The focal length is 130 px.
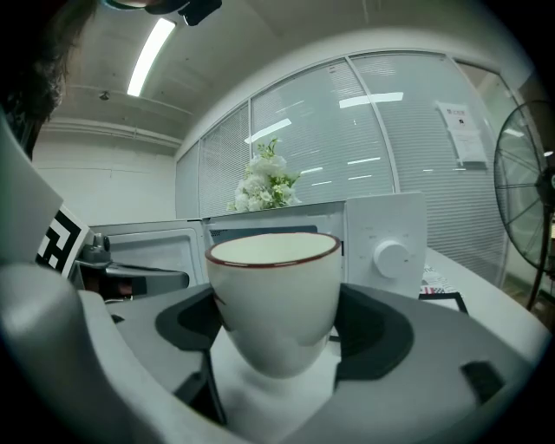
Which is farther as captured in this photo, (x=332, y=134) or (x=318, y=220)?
(x=332, y=134)

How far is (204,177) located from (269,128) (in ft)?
3.72

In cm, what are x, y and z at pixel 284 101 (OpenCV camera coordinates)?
(6.7, -108.0, 94.8)

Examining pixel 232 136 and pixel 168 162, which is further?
pixel 168 162

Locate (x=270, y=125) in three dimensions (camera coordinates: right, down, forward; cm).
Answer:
(-6.7, -87.0, 104.0)

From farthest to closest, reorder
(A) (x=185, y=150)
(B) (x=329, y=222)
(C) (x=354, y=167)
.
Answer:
(A) (x=185, y=150) → (C) (x=354, y=167) → (B) (x=329, y=222)

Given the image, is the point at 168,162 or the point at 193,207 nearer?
the point at 193,207

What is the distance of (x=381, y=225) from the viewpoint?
12.2 centimetres

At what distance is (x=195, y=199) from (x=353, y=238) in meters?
2.13

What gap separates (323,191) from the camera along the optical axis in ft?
2.79

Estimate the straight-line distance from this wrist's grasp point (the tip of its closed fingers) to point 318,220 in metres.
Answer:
0.12

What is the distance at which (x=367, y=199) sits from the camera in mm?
130

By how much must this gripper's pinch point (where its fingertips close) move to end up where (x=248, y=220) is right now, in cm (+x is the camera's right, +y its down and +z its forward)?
(-5.1, -5.3, 15.0)

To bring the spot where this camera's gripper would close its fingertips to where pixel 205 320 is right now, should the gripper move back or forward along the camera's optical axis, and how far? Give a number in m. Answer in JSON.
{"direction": "back", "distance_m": 0.052}

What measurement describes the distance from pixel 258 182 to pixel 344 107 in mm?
1021

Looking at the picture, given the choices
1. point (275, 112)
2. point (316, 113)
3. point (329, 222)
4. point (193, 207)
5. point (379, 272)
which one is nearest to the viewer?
point (379, 272)

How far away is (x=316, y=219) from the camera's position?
0.19 meters

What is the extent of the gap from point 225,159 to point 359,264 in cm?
161.8

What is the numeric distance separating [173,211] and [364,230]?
10.193ft

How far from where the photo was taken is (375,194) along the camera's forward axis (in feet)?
2.25

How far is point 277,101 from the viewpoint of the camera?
98.8 centimetres

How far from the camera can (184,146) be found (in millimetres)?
2051

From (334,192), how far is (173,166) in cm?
320.0

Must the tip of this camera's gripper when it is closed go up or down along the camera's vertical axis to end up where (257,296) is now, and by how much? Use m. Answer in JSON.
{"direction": "up", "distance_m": 0.026}

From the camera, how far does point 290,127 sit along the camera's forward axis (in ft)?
3.07

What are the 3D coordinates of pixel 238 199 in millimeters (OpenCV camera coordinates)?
(-84, -45, 276)

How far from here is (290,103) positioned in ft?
3.02
